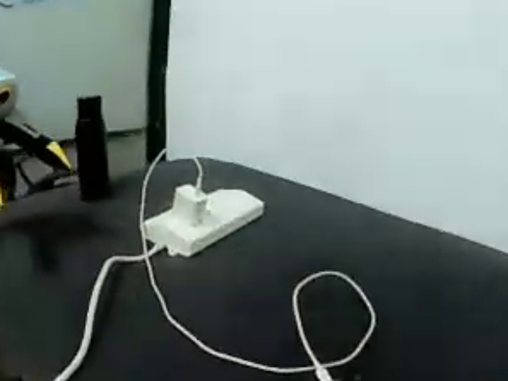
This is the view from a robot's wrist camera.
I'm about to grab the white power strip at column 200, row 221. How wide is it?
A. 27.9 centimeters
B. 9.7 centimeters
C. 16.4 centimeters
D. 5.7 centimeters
B. 9.7 centimeters
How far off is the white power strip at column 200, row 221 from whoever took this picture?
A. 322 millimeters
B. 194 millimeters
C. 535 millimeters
C. 535 millimeters
